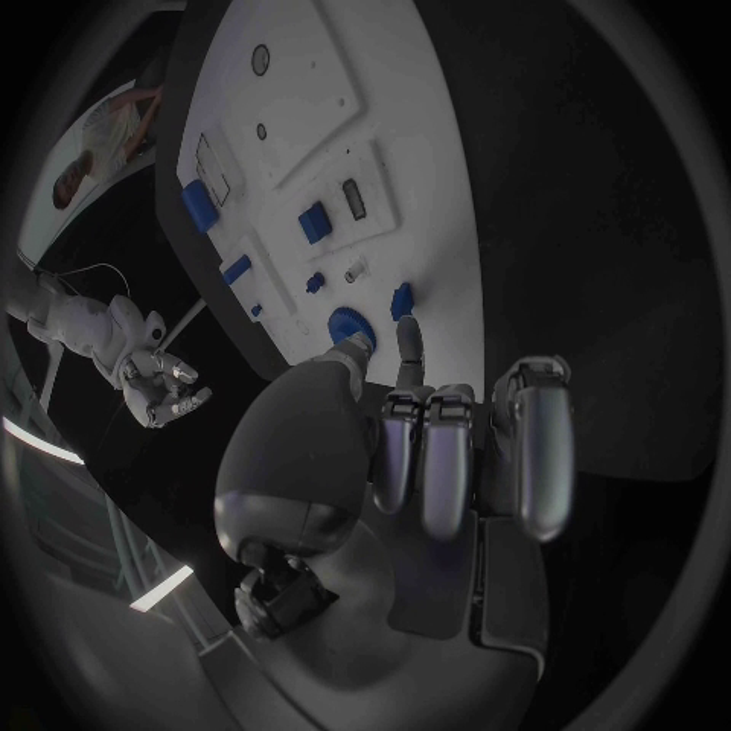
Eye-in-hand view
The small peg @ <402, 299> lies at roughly 6.1 inches from the camera.
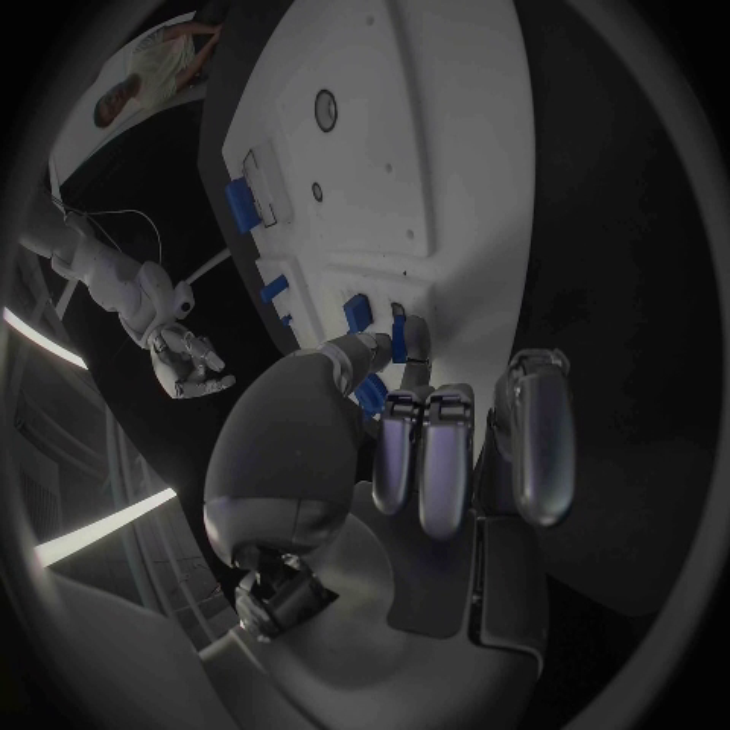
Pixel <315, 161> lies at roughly 4.6 inches from the camera.
